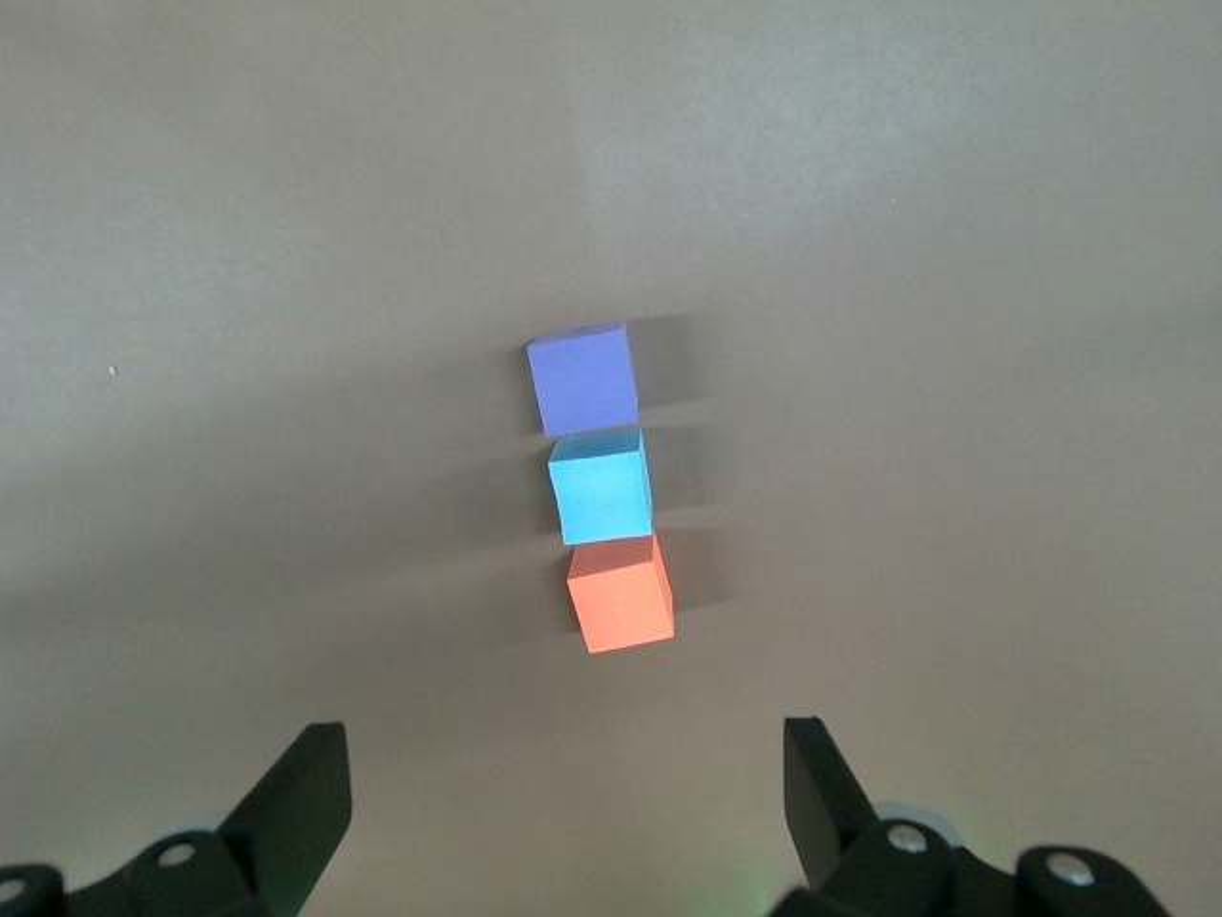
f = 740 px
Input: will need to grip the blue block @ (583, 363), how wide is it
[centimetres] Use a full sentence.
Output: The true width of the blue block @ (583, 363) is 6.3 cm.
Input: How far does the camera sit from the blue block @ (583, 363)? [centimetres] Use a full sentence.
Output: The estimated depth of the blue block @ (583, 363) from the camera is 46.2 cm.
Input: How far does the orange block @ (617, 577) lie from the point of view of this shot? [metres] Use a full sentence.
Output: The range from the camera to the orange block @ (617, 577) is 0.506 m.
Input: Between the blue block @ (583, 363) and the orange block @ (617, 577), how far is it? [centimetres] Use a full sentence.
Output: A string stretched from the orange block @ (617, 577) to the blue block @ (583, 363) would measure 14.9 cm.
